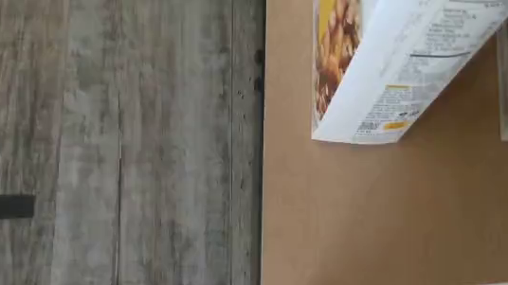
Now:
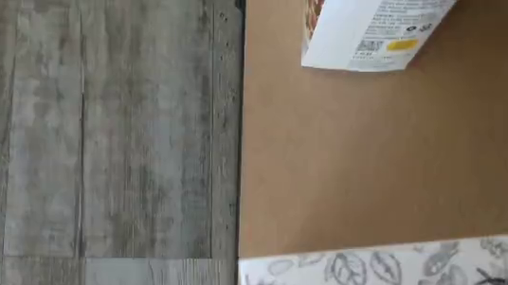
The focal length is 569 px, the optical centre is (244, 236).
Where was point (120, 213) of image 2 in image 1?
[152, 261]
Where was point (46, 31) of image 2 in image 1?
[89, 106]
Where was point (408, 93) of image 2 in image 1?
[400, 162]
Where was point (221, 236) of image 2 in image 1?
[239, 281]
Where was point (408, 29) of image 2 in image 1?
[400, 114]
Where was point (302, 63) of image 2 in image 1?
[312, 137]
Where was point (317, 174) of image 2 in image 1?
[326, 229]
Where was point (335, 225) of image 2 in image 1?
[342, 272]
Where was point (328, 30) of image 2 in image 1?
[336, 114]
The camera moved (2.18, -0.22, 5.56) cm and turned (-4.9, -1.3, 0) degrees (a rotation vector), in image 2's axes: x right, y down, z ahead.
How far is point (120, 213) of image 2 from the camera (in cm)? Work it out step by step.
Match in image 1: (152, 261)
Lens distortion: small
Corrected for the turn = (152, 261) rotated by (4.9, 1.3, 0) degrees = (165, 212)
Parallax in x = 165 − 120 = 45 px
Pixels from centre = 165 − 244 = -79 px
Depth = (focal length × move right − pixels from centre × move ahead) / parallax = (569 × 2.18 − (-79) × 5.56) / 45 = (1240.42 − (-439.24)) / 45 = 1679.66 / 45 = 37.3 cm
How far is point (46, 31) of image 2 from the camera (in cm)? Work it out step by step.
Match in image 1: (89, 106)
Lens distortion: small
Corrected for the turn = (89, 106) rotated by (4.9, 1.3, 0) degrees = (99, 55)
Parallax in x = 99 − 46 = 53 px
Pixels from centre = 99 − 244 = -145 px
Depth = (focal length × move right − pixels from centre × move ahead) / parallax = (569 × 2.18 − (-145) × 5.56) / 53 = (1240.42 − (-806.2)) / 53 = 2046.62 / 53 = 38.6 cm
